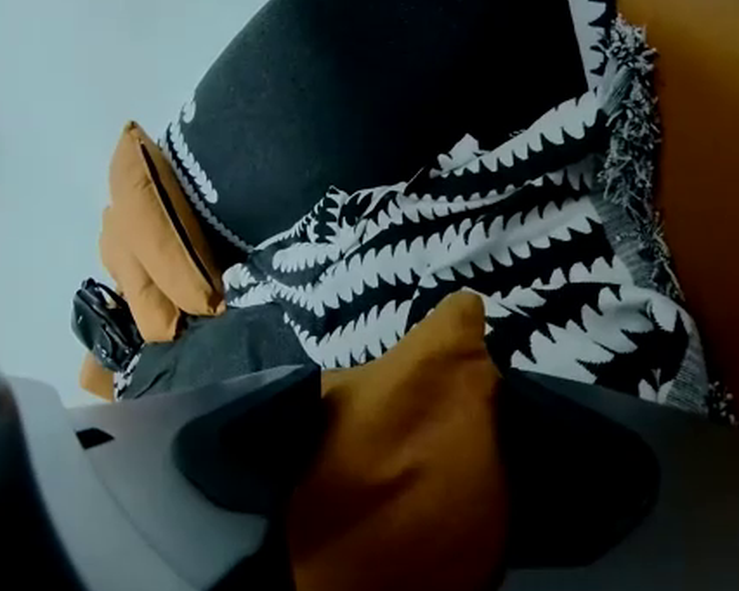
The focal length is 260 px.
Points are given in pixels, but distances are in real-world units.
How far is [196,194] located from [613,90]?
0.570 m

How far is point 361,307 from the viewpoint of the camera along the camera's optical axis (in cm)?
25.1

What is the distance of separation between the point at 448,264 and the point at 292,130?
0.232 metres

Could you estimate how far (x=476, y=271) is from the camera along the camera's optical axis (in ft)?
0.662

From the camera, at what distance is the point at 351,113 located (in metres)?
0.224

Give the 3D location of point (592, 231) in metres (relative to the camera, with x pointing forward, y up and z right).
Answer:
(0.148, 0.041, 0.164)

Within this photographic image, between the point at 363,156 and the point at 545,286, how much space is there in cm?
22.0

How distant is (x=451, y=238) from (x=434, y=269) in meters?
0.038

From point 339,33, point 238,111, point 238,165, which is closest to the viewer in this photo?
point 339,33

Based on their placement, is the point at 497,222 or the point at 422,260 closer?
the point at 497,222

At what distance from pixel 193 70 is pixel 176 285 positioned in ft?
1.183

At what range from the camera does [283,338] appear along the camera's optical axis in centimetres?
32.2

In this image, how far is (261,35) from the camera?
192 mm

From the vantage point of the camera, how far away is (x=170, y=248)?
39.8cm

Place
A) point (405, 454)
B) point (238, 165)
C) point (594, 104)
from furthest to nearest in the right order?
point (238, 165) → point (594, 104) → point (405, 454)

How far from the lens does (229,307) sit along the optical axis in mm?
438

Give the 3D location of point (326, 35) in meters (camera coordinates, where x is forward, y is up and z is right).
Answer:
(0.173, 0.236, -0.050)

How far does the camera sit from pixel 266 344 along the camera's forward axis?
335mm

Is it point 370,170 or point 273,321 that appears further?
point 273,321

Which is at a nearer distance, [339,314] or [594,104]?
[594,104]

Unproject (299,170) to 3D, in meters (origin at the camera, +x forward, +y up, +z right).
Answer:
(0.303, 0.152, -0.092)

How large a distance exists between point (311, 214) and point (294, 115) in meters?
0.133

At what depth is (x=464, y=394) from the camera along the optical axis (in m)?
0.080
